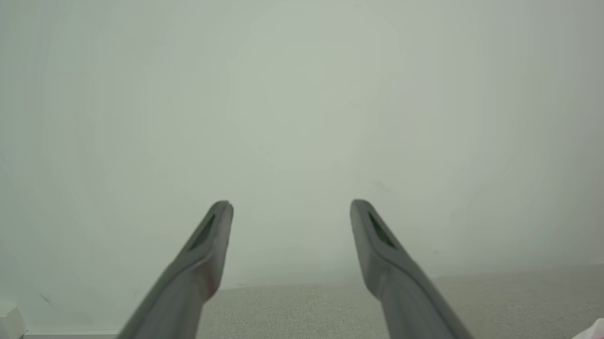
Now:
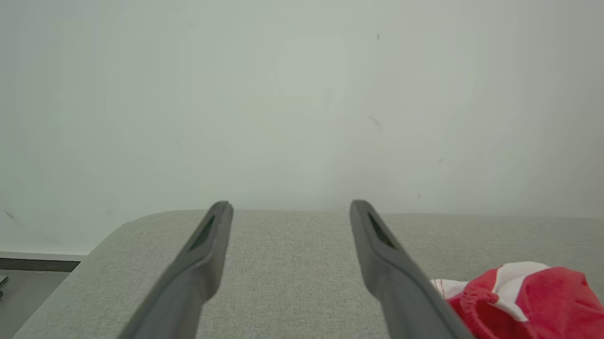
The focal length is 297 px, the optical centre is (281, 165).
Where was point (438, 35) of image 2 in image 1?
[432, 100]
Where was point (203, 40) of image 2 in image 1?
[219, 127]
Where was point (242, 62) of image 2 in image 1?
[255, 142]
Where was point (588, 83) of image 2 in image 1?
[588, 125]
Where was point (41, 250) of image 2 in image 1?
[73, 331]
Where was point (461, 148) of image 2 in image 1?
[474, 200]
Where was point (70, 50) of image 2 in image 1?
[102, 146]
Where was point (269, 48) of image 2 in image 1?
[277, 128]
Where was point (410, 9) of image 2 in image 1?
[402, 81]
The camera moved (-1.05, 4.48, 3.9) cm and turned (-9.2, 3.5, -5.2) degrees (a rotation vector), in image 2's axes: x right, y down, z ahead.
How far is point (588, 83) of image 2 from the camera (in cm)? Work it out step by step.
Same point in image 1: (588, 125)
Lens distortion: too large to triangulate
Depth ≈ 57.5 cm
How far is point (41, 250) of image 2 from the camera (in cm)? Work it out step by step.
Same point in image 1: (73, 331)
Lens distortion: too large to triangulate
Depth ≈ 76.3 cm
